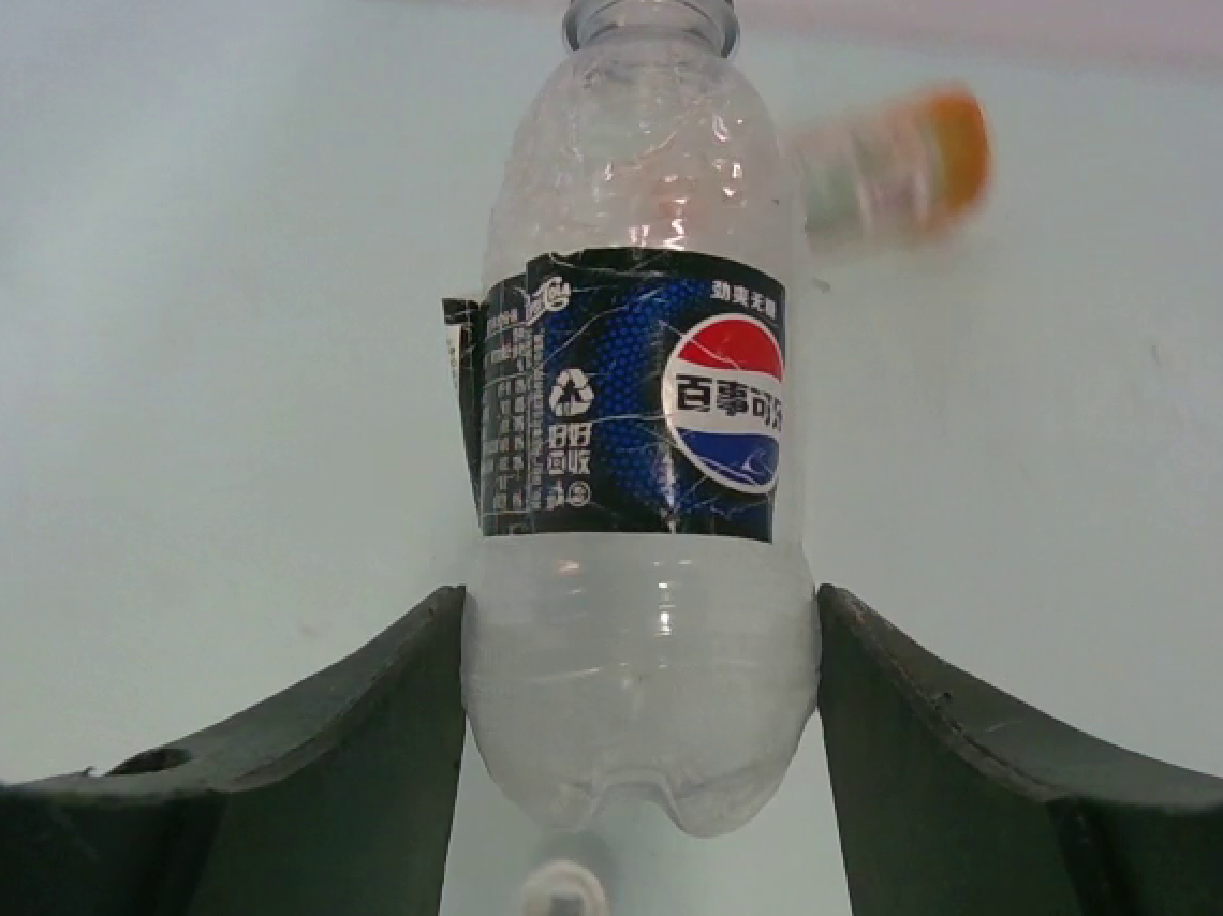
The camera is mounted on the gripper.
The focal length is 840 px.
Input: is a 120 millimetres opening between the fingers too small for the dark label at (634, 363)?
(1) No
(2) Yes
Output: 1
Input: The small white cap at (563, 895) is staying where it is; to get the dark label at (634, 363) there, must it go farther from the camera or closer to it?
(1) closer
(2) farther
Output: 2
